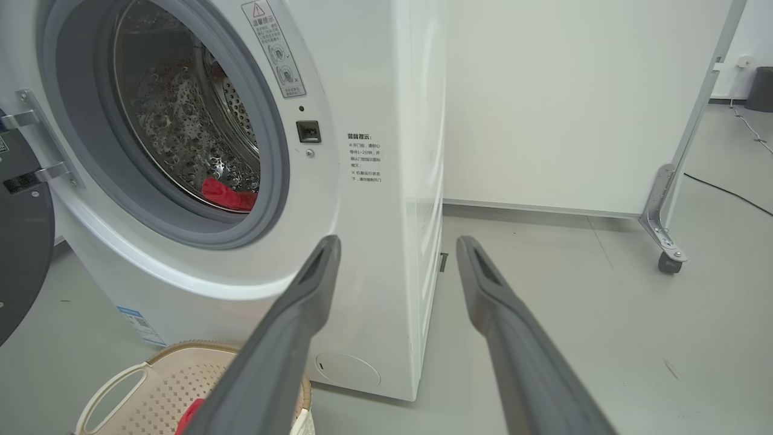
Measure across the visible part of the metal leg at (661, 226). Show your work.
Actual size ≈ 23.4 cm
Edges: (655, 179), (668, 272)
Size in pixels = sqrt((668 - 655)^2 + (272 - 179)^2) = 94 px
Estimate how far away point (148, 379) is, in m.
0.422
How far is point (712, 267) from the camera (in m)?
0.699
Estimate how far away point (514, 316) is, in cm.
8.0
